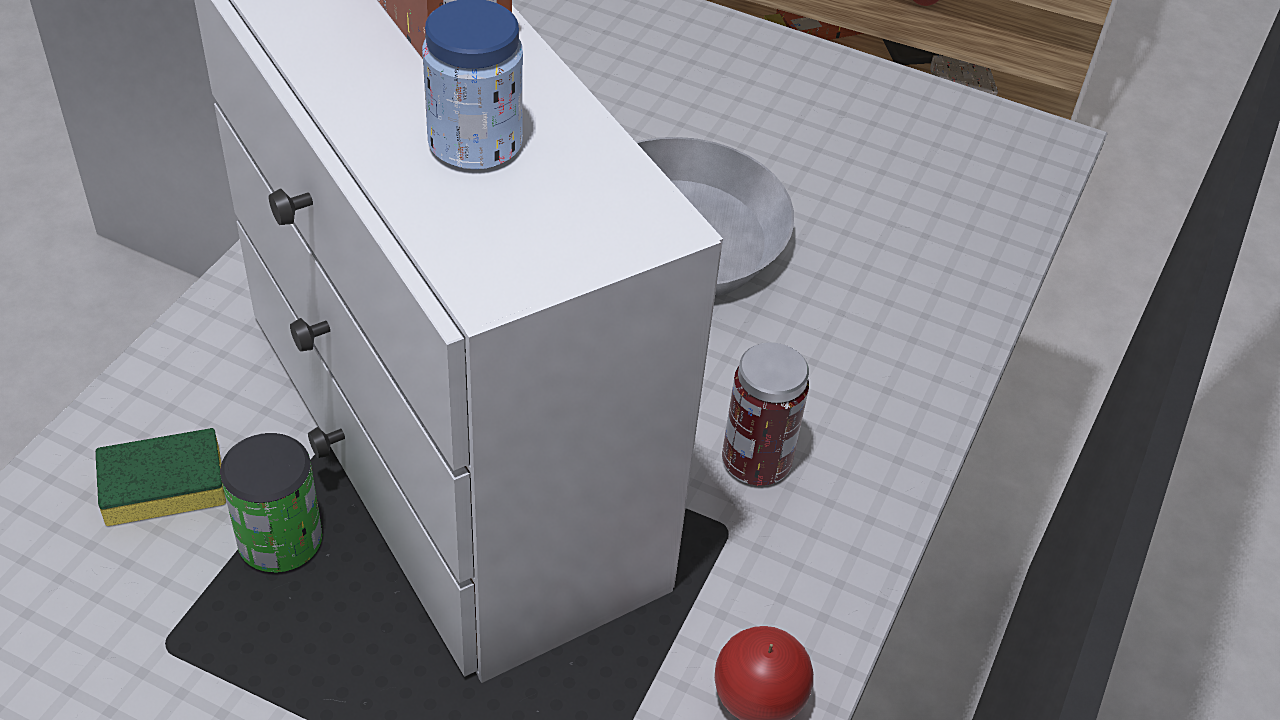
1. Who is nearer to the camera, the can at (272, 502) or pixel (1157, 624)?
the can at (272, 502)
2. What depth would a depth sensor at the camera report for the sponge at (159, 476) in cm?
131 cm
3. Is the camera closer to the jar at (473, 83) than to pixel (232, 506)?
yes
4. For the log: distance between the sponge at (159, 476) and the jar at (473, 83) in cm?
55 cm
5. How far does pixel (646, 247) lie from the point of view of this shot in cm?
98 cm
6. How far away from the viewer does pixel (762, 112) sit in cm?
177 cm
7. If you measured from the camera, would pixel (126, 29) or pixel (607, 36) be closer?
pixel (607, 36)
8. From this vantage point, how far off is pixel (493, 587) in cm?
113 cm
